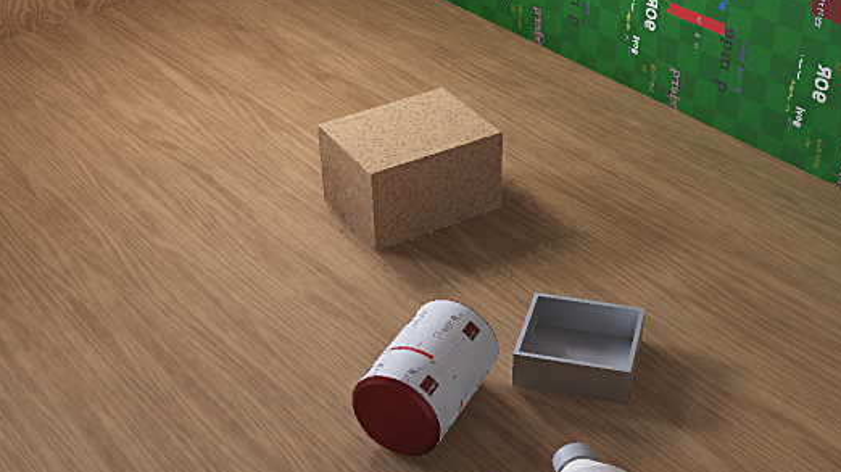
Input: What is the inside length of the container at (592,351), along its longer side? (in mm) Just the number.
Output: 84
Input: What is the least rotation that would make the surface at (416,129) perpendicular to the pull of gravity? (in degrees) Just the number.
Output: 0
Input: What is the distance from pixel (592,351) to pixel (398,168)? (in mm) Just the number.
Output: 246
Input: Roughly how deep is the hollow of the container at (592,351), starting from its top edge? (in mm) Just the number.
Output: 30
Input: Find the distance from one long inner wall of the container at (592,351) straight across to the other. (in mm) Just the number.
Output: 75
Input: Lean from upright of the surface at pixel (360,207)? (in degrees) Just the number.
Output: 0
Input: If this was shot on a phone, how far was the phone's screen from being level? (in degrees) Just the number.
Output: 56
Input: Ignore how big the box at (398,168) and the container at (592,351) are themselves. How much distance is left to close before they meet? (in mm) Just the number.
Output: 167
